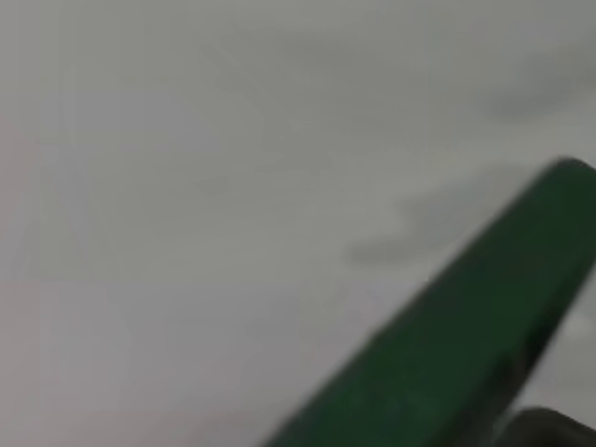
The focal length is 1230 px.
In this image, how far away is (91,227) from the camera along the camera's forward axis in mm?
333

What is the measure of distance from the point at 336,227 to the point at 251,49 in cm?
10.4

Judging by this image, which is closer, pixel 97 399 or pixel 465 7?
pixel 97 399

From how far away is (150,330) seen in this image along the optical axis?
0.30 m

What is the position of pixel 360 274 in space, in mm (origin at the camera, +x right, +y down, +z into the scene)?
(16, 13, 321)

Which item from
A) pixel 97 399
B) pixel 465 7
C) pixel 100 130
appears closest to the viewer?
pixel 97 399

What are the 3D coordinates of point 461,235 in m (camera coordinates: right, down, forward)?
(0.045, 0.004, 0.336)

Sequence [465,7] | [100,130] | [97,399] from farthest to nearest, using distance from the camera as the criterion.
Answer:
[465,7], [100,130], [97,399]

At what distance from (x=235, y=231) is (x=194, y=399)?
6.4 cm

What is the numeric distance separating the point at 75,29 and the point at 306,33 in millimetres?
78

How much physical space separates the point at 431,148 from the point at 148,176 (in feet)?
0.28

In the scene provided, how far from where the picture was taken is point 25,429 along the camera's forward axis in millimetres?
273

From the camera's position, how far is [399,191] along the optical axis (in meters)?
0.35

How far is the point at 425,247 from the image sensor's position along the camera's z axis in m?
0.33

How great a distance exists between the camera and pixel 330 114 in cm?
38.5

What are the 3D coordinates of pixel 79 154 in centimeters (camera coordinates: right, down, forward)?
(-6.2, -2.0, 36.0)

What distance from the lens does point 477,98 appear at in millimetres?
398

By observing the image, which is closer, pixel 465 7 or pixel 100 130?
pixel 100 130

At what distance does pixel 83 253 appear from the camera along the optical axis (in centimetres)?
32.3

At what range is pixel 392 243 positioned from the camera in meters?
0.33

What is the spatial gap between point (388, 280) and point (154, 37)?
14.6 cm

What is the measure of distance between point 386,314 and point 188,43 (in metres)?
0.15
